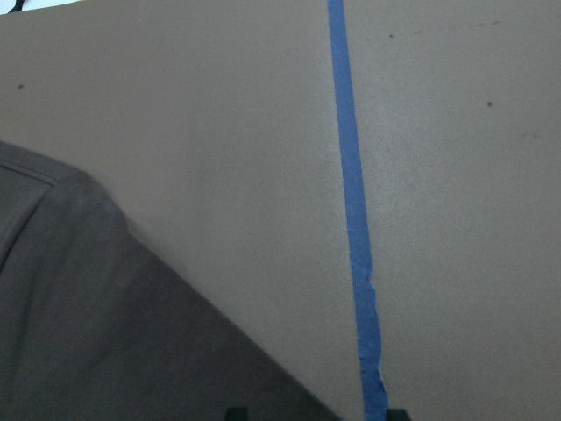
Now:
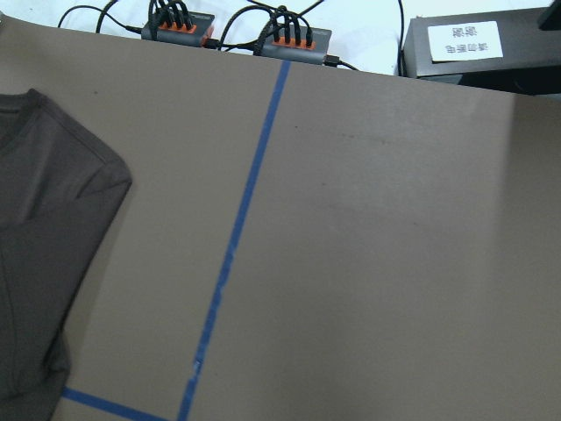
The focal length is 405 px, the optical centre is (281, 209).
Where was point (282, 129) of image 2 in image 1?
[369, 46]
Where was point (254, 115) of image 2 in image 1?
[310, 40]
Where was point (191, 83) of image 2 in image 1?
[185, 29]
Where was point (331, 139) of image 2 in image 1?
[463, 36]
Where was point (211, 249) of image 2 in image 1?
[316, 285]
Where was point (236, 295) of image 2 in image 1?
[412, 371]
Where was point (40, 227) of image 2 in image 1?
out of view
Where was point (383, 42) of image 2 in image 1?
out of view
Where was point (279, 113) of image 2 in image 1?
[352, 27]
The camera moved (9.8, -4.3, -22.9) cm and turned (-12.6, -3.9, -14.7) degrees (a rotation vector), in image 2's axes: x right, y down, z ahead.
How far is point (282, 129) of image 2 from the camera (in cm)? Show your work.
Match in image 1: (369, 46)
Lens distortion: small
Without the rotation = (369, 46) rotated by (12.6, 3.9, 14.7) degrees = (467, -36)
Parallax in x = 467 - 282 = 185 px
Pixels from centre = 467 - 281 = 186 px
Depth = (focal length * move right - pixels from centre * move ahead) / parallax = (405 * 9.8 - 186 * (-22.9)) / 185 = (3969 - (-4259.4)) / 185 = 8228.4 / 185 = 44.5 cm
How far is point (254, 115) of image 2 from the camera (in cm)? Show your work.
Match in image 1: (310, 40)
Lens distortion: small
Without the rotation = (310, 40) rotated by (12.6, 3.9, 14.7) degrees = (404, -60)
Parallax in y = -60 - 115 = -175 px
Pixels from centre = -60 - 209 = -269 px
Depth = (focal length * move down - pixels from centre * move ahead) / parallax = (405 * (-4.3) - (-269) * (-22.9)) / (-175) = (-1741.5 - 6160.1) / (-175) = -7901.6 / (-175) = 45.2 cm
